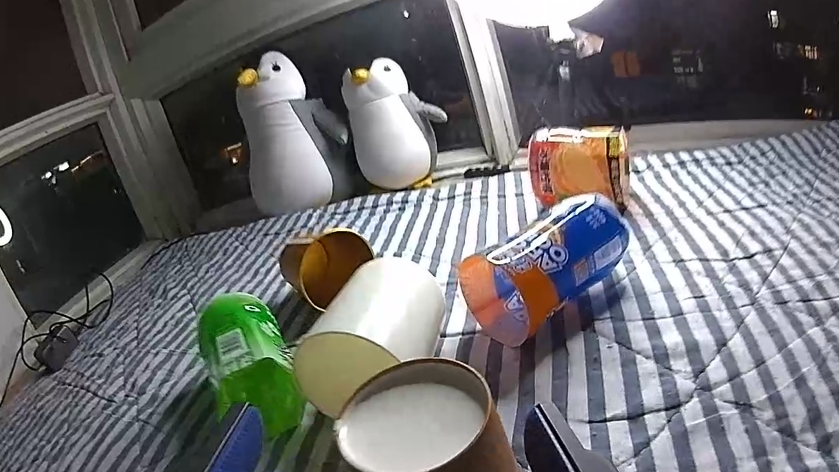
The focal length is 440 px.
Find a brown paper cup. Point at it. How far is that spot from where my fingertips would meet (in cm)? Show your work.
Where the fingertips would meet: pixel (395, 412), depth: about 12.9 cm
Brown paper cup: pixel (320, 263), depth: about 38.3 cm
Forward = object depth - fingertip depth = 38.3 - 12.9 = 25.4 cm
Right of the fingertips: about -6.4 cm
Down from the fingertips: about -6.2 cm
Straight-line distance = sqrt(forward^2 + right^2 + down^2) = sqrt(25.4^2 + (-6.4)^2 + (-6.2)^2) = 26.9 cm
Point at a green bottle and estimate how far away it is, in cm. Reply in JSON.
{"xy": [242, 349], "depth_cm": 26.5}
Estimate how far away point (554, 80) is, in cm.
52.6
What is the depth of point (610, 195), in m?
0.38
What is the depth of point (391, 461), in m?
0.13
